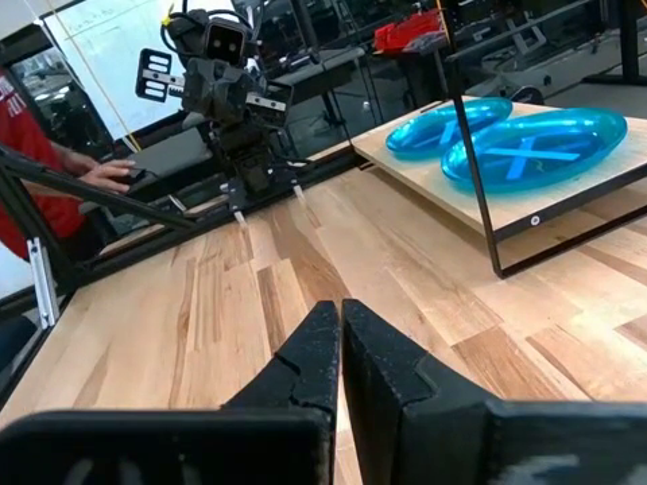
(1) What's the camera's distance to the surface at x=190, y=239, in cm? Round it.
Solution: 74
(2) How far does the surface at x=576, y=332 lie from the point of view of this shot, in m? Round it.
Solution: 0.30
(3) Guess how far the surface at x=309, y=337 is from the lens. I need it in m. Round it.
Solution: 0.08
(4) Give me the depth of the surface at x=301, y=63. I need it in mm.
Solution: 1053
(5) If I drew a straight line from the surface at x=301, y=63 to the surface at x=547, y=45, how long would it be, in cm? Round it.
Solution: 334
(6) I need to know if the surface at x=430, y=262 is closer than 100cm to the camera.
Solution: Yes
